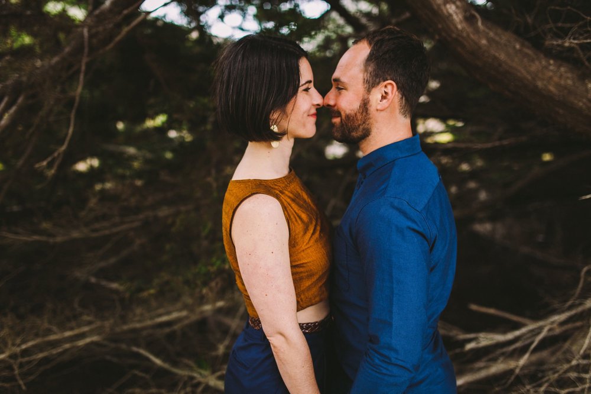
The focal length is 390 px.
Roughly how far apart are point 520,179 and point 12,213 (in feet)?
16.4

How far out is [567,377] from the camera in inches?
85.4

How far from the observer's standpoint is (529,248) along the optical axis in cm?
408

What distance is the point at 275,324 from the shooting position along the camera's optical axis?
1.30 meters

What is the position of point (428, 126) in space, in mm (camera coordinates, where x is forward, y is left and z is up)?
(4691, -1615, 852)

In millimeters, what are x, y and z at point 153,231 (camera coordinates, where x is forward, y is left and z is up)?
(3633, 1340, -320)

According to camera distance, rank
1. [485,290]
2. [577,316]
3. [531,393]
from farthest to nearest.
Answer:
[485,290] > [577,316] > [531,393]

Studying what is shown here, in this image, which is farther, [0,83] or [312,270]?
[0,83]

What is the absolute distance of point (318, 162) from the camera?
4.05 meters

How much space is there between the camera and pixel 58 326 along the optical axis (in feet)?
10.3

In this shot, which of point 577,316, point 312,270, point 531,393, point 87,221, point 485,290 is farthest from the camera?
point 485,290

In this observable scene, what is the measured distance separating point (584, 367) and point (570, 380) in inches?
4.4

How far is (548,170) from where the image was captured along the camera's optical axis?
330 cm

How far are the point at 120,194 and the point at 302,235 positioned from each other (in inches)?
104

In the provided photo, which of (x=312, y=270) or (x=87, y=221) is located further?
(x=87, y=221)

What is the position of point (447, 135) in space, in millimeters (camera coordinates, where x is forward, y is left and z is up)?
(4703, -1857, 754)

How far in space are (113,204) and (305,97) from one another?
8.70 feet

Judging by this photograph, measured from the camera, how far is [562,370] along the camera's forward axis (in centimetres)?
201

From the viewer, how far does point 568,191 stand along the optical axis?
396 cm

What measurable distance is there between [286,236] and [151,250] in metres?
2.75

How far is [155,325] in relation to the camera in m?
3.75

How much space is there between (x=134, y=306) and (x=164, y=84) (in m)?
1.84
